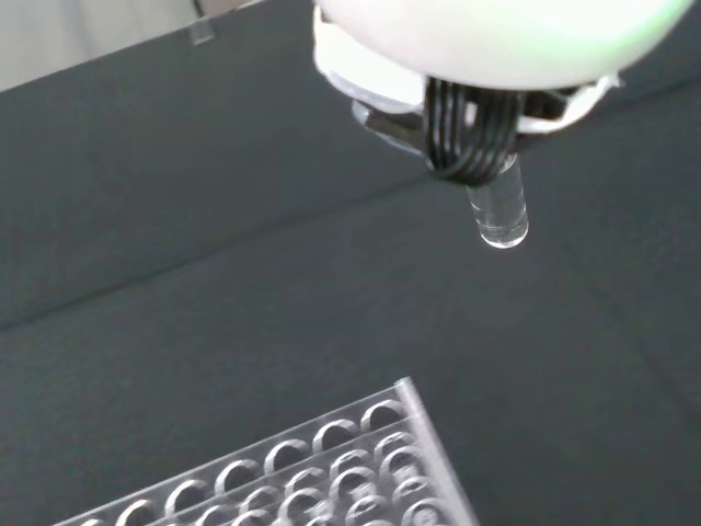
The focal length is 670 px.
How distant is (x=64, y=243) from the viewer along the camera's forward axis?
52.5 centimetres

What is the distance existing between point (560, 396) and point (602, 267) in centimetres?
9.4

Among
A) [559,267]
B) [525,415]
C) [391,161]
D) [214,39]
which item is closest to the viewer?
[525,415]

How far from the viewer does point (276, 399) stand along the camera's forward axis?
403 mm

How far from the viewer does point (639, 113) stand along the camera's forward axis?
19.56 inches

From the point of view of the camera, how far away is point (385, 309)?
0.429 metres

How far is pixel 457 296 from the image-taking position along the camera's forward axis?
0.425 m

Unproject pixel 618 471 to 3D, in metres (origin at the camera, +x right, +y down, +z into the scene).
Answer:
(0.134, 0.105, 0.341)

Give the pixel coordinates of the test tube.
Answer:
[498, 209]

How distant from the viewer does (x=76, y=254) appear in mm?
514

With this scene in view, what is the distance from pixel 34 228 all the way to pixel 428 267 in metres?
0.324

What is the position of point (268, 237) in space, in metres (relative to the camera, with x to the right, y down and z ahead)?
(-0.062, -0.020, 0.489)

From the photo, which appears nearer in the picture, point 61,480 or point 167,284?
point 61,480

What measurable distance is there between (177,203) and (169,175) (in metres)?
0.036

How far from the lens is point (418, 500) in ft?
1.100

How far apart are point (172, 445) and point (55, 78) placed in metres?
0.452

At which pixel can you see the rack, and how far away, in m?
(362, 461), 0.345 m

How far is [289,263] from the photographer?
0.469 metres

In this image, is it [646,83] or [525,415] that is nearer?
[525,415]
